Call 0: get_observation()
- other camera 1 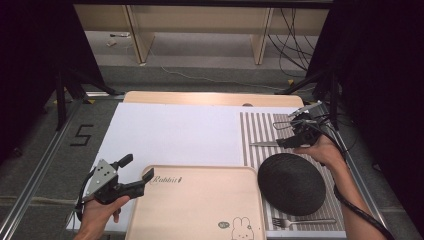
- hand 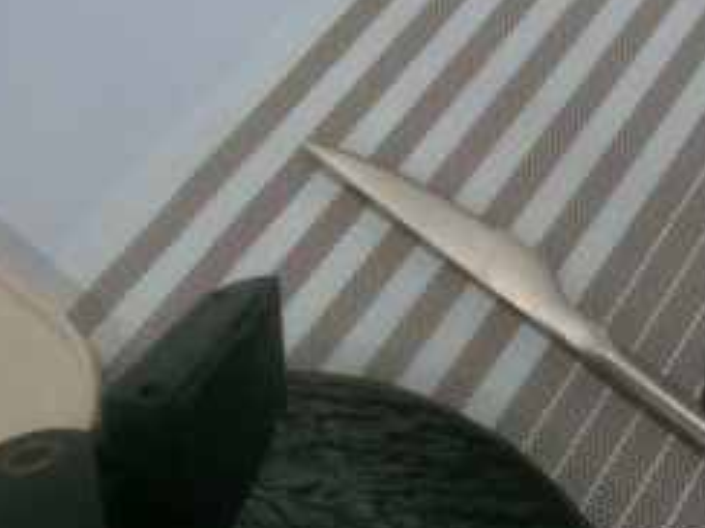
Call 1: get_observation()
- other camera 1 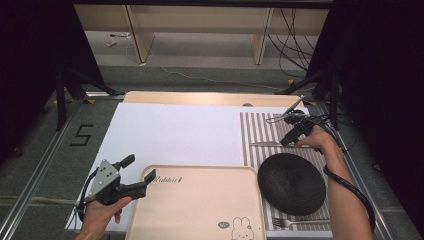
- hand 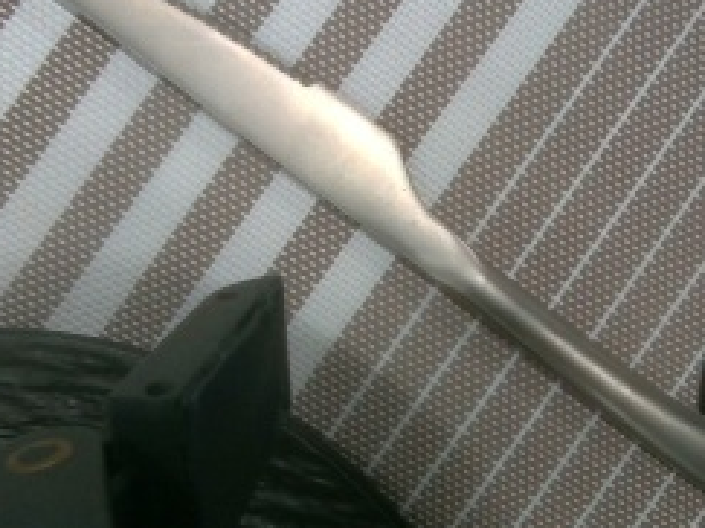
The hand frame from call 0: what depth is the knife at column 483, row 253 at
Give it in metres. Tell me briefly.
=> It's roughly 0.218 m from the lens.
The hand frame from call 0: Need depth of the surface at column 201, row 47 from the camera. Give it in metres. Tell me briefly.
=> 0.252 m or so.
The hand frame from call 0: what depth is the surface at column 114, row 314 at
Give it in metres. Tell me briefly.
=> Somewhere near 0.223 m.
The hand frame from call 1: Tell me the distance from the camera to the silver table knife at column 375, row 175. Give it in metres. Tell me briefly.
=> Roughly 0.150 m.
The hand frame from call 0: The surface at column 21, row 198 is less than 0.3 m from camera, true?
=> Yes.
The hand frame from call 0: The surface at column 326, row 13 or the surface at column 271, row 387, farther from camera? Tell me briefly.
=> The surface at column 326, row 13 is farther.
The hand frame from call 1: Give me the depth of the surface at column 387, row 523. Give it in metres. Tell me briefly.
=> About 0.131 m.
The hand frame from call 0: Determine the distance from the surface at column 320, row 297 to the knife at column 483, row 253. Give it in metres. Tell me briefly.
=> Straight line: 0.058 m.
